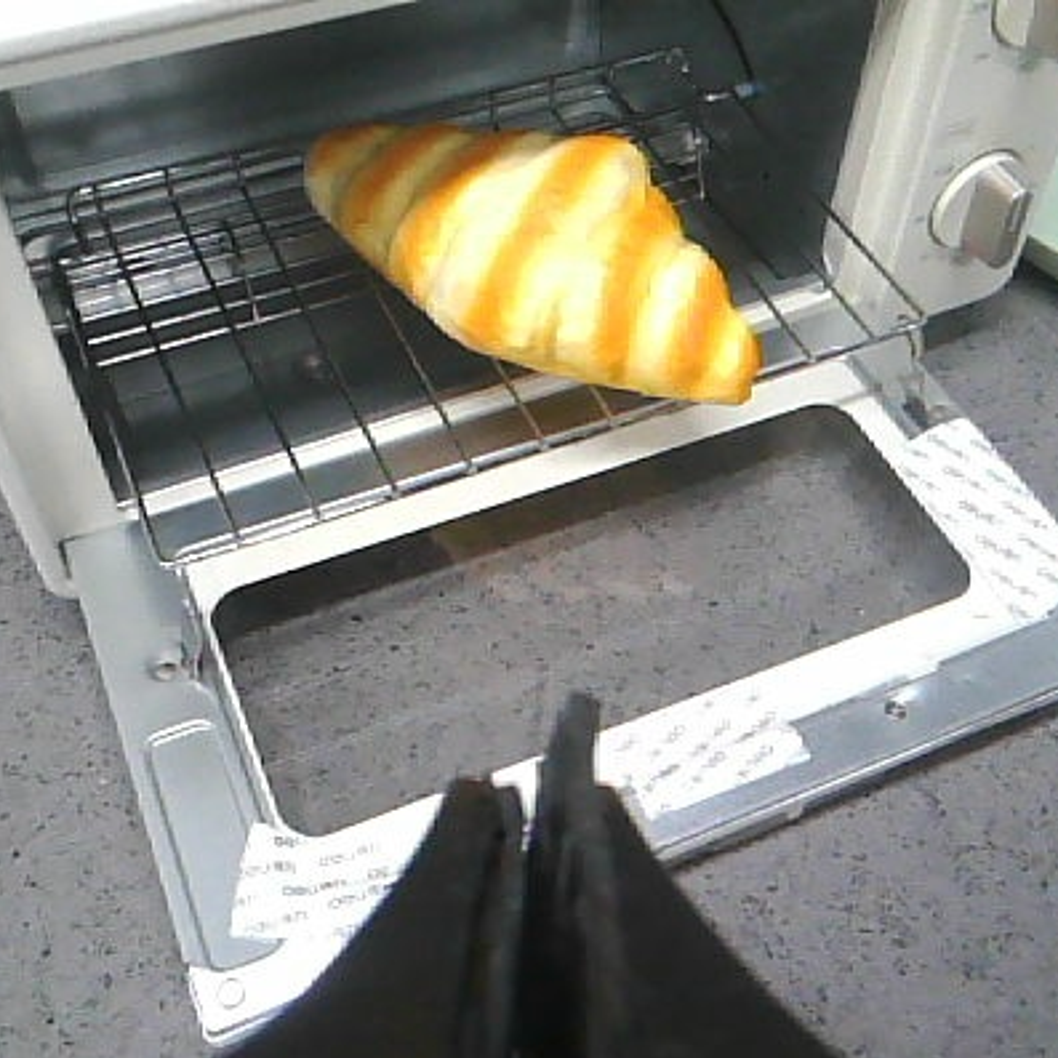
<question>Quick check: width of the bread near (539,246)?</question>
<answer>6.3 cm</answer>
